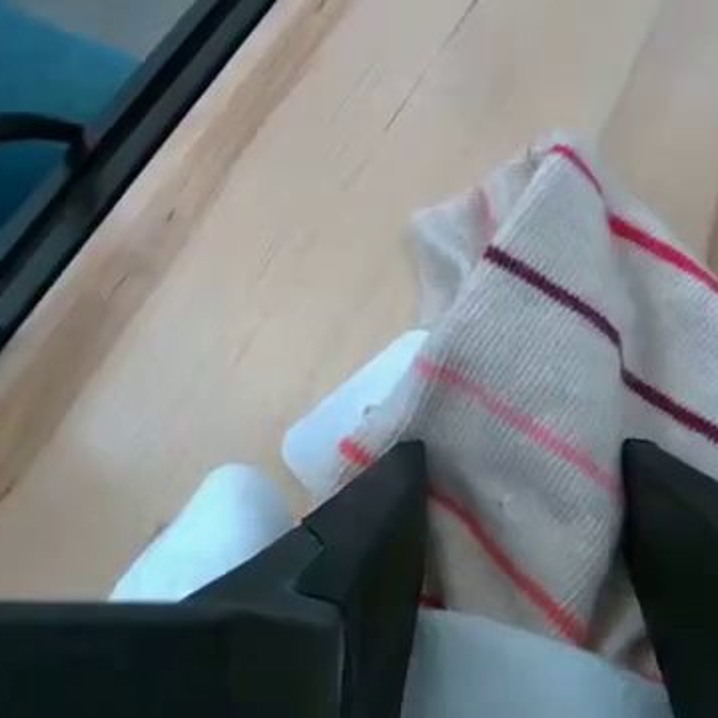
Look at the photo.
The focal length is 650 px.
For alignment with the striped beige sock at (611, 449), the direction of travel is right.
